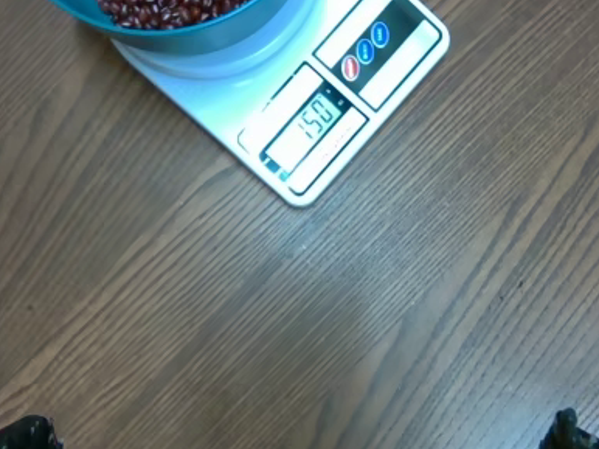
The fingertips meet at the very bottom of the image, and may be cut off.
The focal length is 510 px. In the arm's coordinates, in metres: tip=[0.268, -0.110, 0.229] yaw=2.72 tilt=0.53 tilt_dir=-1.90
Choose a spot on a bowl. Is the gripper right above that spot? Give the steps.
Bowl: at (219, 42)
Spot straight below the gripper: (320, 343)
Gap right in the picture ≈ -0.057 m
Gap up in the picture ≈ 0.169 m
Picture right, in the arm's axes = (cos(yaw), sin(yaw)) = (cos(2.72), sin(2.72)) = (-0.912, 0.409)
Picture up, in the arm's axes = (-sin(yaw), cos(yaw)) = (-0.409, -0.912)
Move = gap right × picture right + gap up × picture up = -0.057 × (-0.912, 0.409) + 0.169 × (-0.409, -0.912) = (-0.017, -0.177) m
Target = tip + move = (0.268, -0.110) + (-0.017, -0.177) = (0.251, -0.287) m
Length of the move = √((-0.017)² + (-0.177)²) = 0.178 m
Lined up (within 0.02 m)? 0.178 ≥ 0.02, so no
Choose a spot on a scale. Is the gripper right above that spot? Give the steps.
Scale: at (388, 56)
Spot straight below the gripper: (320, 343)
Gap right in the picture ≈ 0.041 m
Gap up in the picture ≈ 0.184 m
Picture right, in the arm's axes = (cos(yaw), sin(yaw)) = (cos(2.72), sin(2.72)) = (-0.912, 0.409)
Picture up, in the arm's axes = (-sin(yaw), cos(yaw)) = (-0.409, -0.912)
Move = gap right × picture right + gap up × picture up = 0.041 × (-0.912, 0.409) + 0.184 × (-0.409, -0.912) = (-0.113, -0.151) m
Target = tip + move = (0.268, -0.110) + (-0.113, -0.151) = (0.155, -0.261) m
Length of the move = √((-0.113)² + (-0.151)²) = 0.189 m
Lined up (within 0.02 m)? 0.189 ≥ 0.02, so no
